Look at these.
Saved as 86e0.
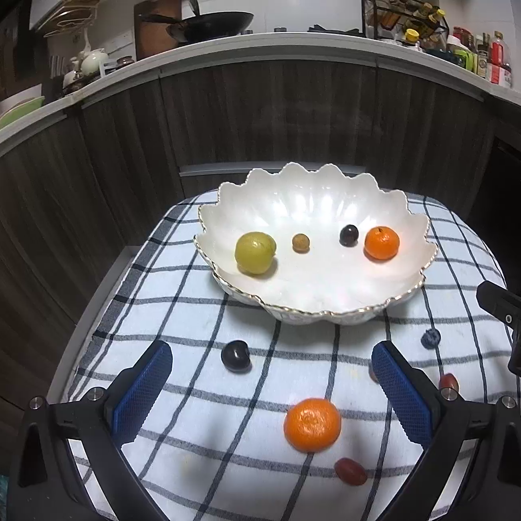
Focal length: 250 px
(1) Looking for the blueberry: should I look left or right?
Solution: Right
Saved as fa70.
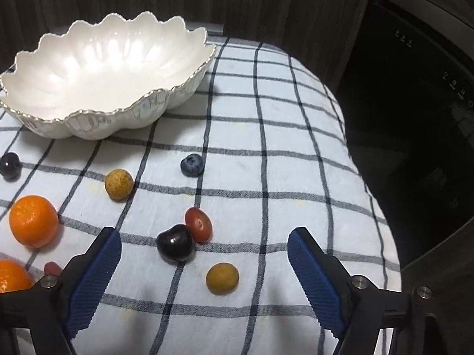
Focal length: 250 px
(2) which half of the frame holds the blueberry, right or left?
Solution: Left
